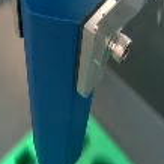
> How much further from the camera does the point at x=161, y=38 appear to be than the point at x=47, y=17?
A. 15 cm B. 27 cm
B
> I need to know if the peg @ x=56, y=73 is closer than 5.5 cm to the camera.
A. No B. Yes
A
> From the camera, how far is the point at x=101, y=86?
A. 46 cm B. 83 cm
A
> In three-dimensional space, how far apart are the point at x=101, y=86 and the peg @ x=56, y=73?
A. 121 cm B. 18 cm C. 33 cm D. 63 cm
C
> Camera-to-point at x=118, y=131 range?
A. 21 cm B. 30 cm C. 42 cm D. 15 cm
C
